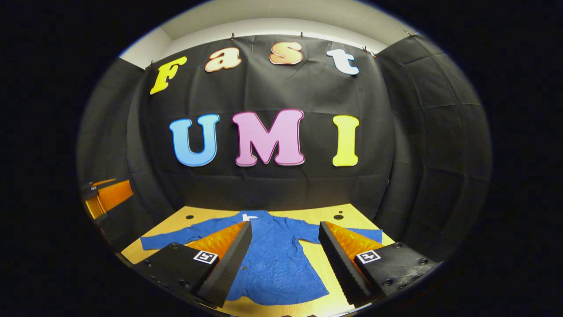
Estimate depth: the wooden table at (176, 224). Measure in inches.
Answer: 21.2 inches
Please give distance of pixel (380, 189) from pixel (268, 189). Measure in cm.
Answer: 78.0 centimetres
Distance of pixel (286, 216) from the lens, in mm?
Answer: 725 millimetres
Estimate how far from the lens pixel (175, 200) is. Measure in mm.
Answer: 732 millimetres
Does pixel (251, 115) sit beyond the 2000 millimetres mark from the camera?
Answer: no
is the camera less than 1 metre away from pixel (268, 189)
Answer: yes
